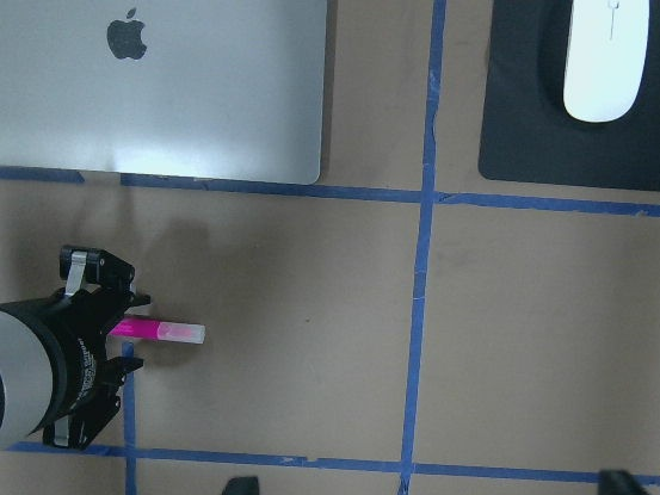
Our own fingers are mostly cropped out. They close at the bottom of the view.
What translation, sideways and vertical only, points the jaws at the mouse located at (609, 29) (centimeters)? right: 15.5 cm and up: 22.0 cm
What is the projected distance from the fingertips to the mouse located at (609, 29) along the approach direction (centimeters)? 27.9 cm
